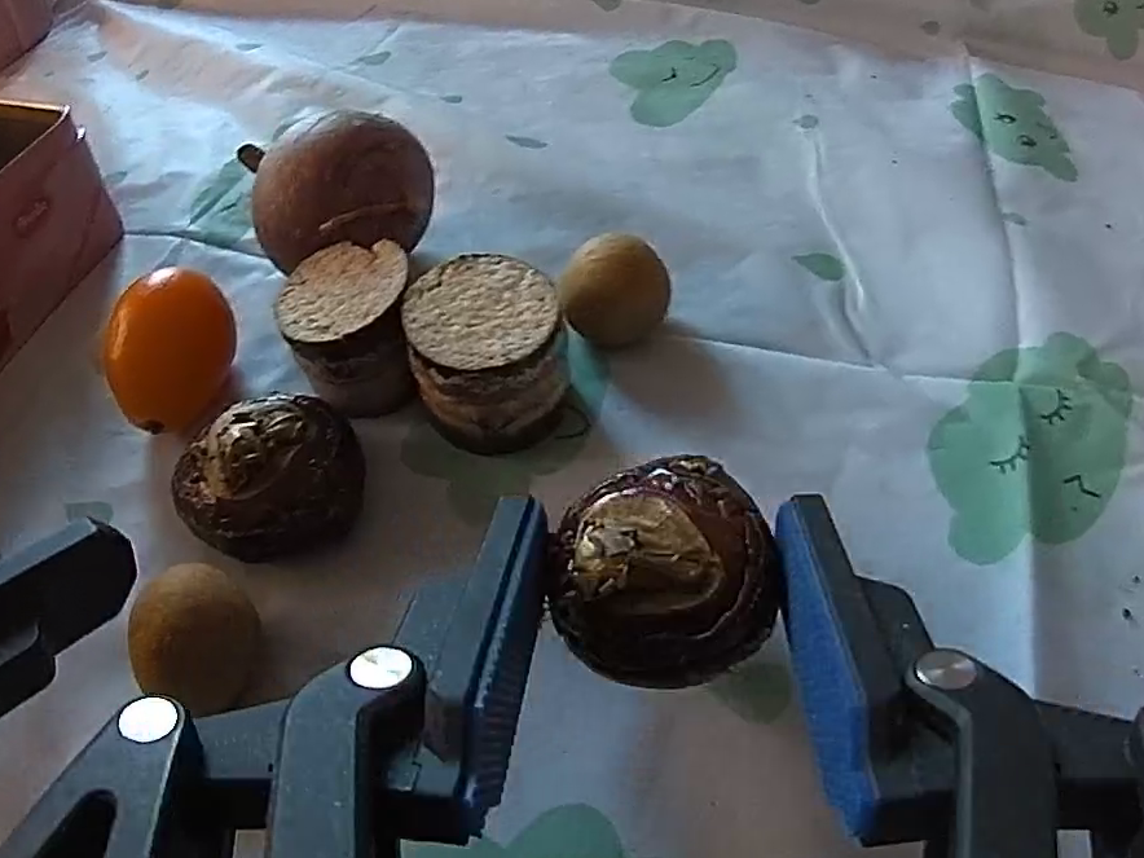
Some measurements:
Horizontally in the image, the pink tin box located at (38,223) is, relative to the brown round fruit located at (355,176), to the left.
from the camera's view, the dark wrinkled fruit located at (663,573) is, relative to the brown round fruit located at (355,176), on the right.
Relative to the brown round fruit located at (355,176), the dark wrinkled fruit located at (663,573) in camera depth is closer.
